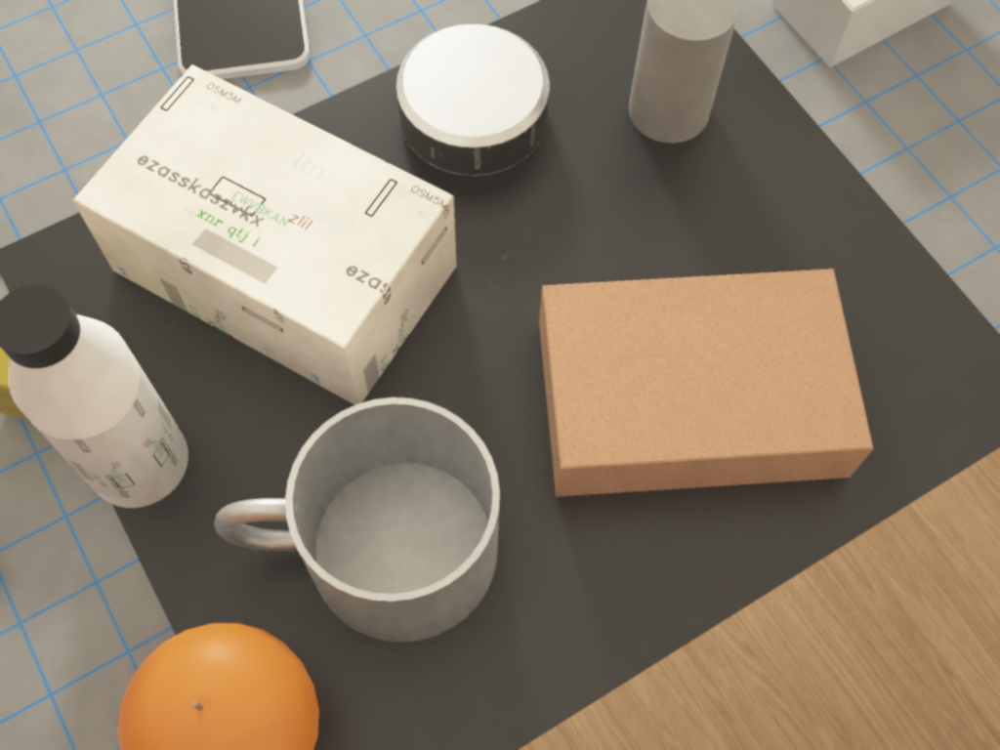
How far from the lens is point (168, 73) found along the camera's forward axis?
68.7 cm

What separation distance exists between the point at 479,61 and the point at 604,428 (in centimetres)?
23.1

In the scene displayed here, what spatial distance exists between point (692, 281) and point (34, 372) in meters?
0.31

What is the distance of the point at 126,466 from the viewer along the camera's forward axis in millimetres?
529

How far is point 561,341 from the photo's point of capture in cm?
56.9

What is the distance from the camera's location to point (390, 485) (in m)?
0.58

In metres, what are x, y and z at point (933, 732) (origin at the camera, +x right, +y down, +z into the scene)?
(0.506, 0.418, 1.362)

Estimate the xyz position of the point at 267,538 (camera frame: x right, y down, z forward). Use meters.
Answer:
(-0.108, 0.076, 0.541)

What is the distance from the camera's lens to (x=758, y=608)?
142.1 cm

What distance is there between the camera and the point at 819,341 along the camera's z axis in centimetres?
57.1

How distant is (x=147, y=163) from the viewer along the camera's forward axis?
57.6 cm

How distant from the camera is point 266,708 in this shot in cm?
46.7

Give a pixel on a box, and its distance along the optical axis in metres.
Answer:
[700, 383], 0.561 metres

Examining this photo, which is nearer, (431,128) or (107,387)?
(107,387)

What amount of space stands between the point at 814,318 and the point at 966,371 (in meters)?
0.10

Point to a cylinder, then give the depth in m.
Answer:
(680, 65), 0.610 m

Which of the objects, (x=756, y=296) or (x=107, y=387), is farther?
(x=756, y=296)

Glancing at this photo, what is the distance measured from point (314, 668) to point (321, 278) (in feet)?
0.60
